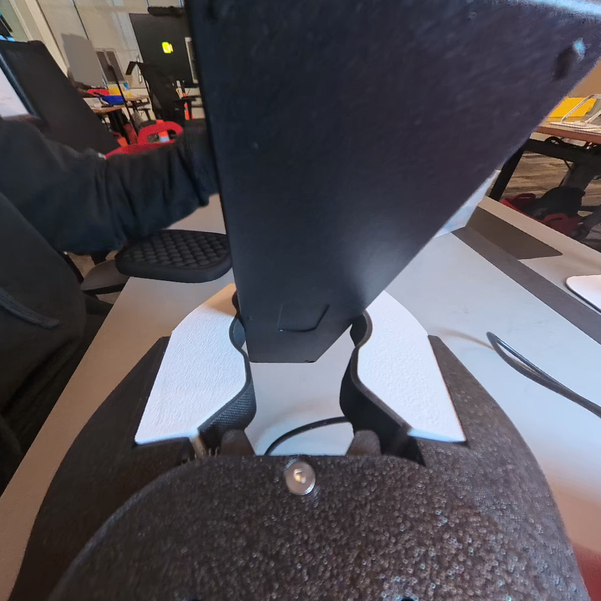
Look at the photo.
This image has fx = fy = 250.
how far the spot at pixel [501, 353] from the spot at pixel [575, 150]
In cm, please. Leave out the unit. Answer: 188
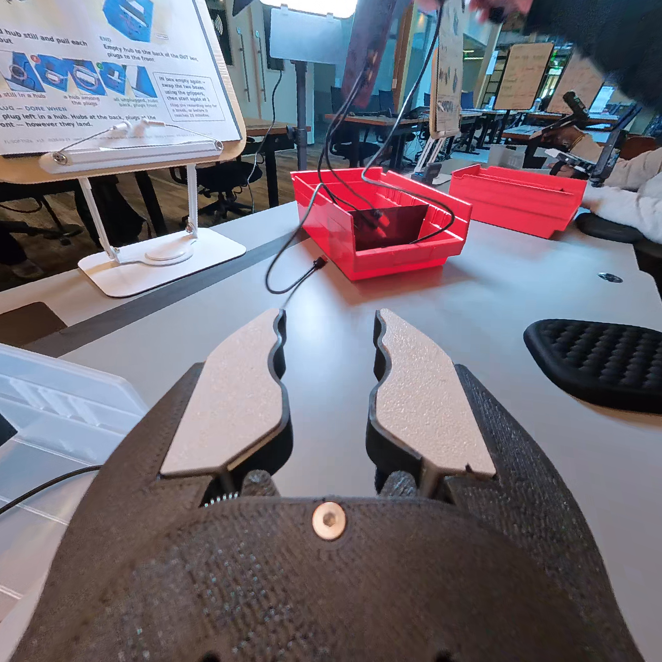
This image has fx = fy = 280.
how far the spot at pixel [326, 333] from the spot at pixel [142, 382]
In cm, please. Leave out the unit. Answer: 20
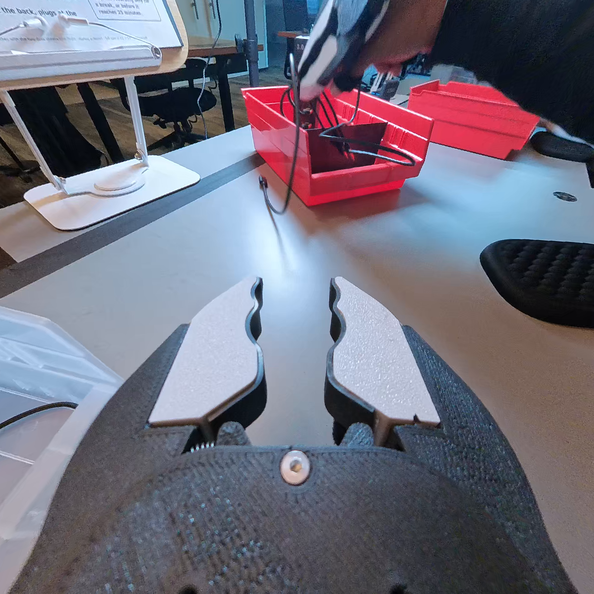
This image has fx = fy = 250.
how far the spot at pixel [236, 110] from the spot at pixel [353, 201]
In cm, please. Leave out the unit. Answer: 381
